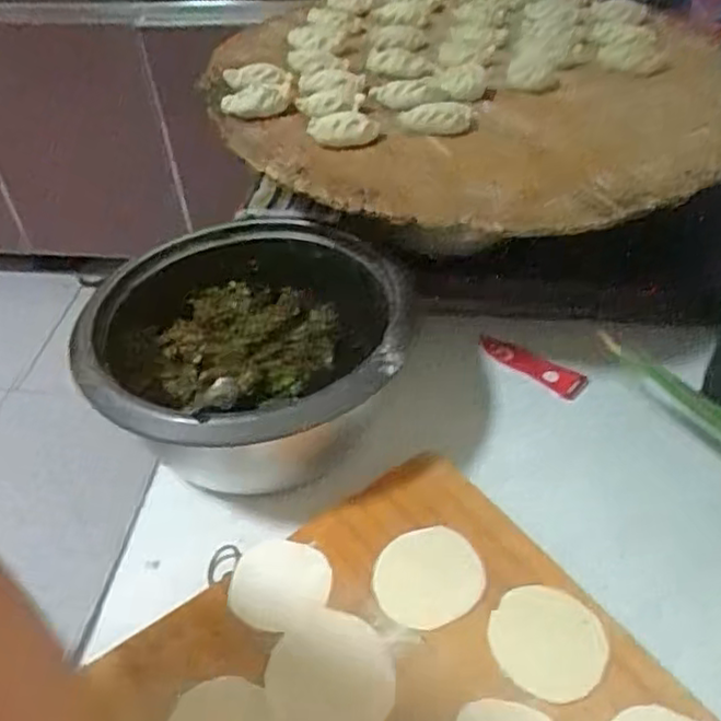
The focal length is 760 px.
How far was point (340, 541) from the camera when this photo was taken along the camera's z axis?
0.52 m

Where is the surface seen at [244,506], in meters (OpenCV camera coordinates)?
(-0.088, 0.111, 0.580)

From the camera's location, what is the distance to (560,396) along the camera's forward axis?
64.4 cm

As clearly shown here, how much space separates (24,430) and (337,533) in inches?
54.68

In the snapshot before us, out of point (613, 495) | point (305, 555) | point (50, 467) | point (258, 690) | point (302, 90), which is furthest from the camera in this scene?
point (50, 467)

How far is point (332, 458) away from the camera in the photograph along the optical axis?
1.912 ft

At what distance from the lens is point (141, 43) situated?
1.42m

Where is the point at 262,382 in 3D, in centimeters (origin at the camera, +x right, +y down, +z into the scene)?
(-8.0, 1.8, 61.8)

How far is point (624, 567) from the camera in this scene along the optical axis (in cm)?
54.6

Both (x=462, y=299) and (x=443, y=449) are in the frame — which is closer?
(x=443, y=449)

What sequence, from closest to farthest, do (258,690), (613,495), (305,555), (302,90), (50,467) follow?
(258,690) → (305,555) → (613,495) → (302,90) → (50,467)

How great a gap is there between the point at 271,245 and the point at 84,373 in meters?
0.21

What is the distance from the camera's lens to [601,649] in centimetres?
46.3

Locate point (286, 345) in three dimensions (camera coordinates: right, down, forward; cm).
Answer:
(-6.2, -1.3, 63.1)

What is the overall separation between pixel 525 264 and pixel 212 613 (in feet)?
1.24

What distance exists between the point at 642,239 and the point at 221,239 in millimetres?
363

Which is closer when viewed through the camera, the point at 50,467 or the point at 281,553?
the point at 281,553

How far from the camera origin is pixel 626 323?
0.70m

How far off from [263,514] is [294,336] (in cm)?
15.5

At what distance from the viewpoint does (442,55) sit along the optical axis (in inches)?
27.10

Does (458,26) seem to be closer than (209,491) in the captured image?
No

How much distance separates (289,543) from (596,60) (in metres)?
0.51

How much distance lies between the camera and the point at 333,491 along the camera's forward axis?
0.58 m
